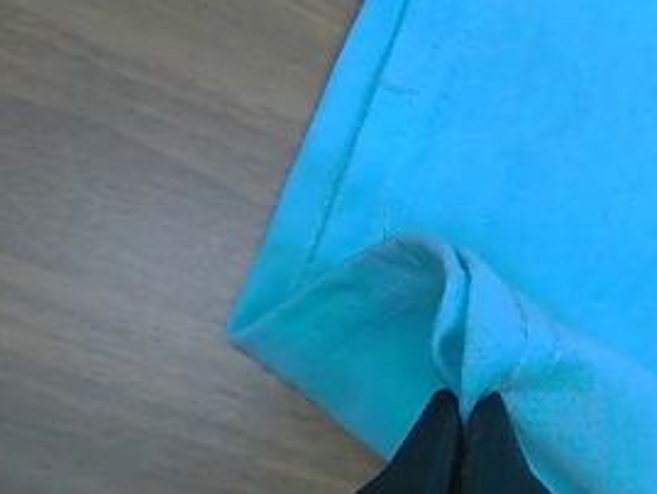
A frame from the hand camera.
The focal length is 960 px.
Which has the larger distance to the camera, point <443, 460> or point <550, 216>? Point <550, 216>
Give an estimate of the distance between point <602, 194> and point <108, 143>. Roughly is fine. 112 millimeters
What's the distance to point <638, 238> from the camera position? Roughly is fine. 220 millimeters
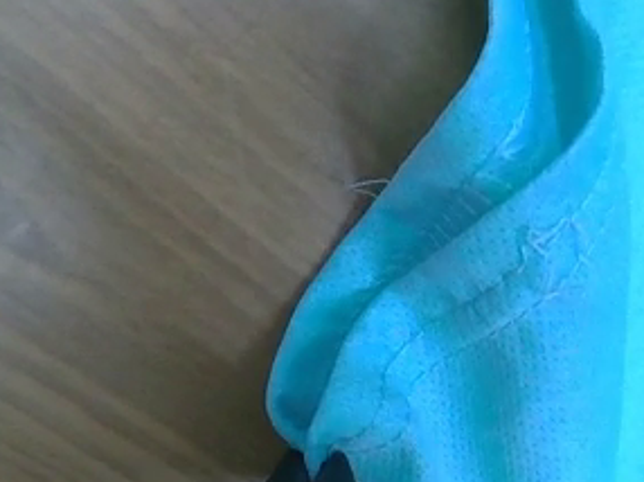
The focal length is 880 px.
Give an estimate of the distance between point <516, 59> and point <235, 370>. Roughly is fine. 66 millimeters
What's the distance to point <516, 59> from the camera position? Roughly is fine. 138 millimeters
